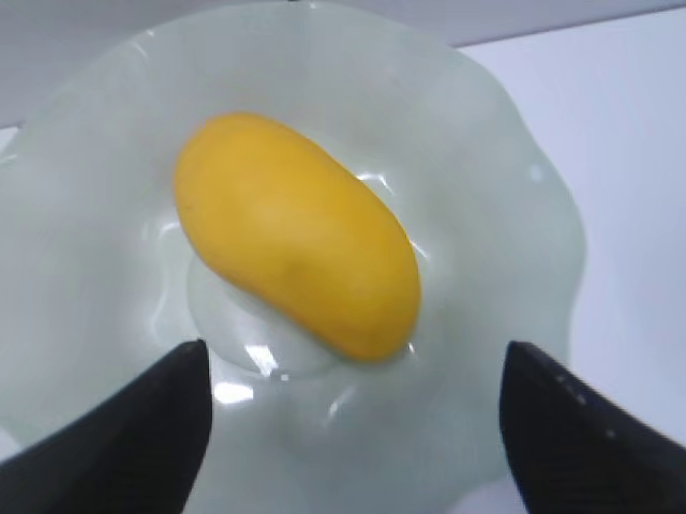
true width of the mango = 0.060 m
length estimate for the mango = 0.105 m
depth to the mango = 0.184 m
